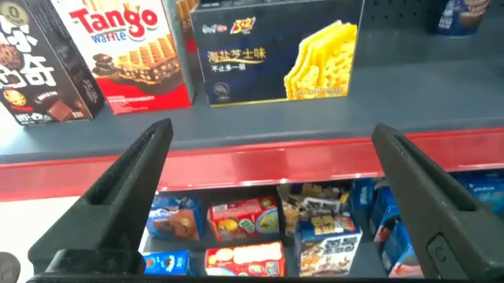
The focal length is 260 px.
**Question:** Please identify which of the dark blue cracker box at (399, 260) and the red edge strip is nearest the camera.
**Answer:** The red edge strip.

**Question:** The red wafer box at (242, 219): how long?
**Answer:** 0.152 m.

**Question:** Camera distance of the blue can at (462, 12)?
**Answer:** 0.377 m.

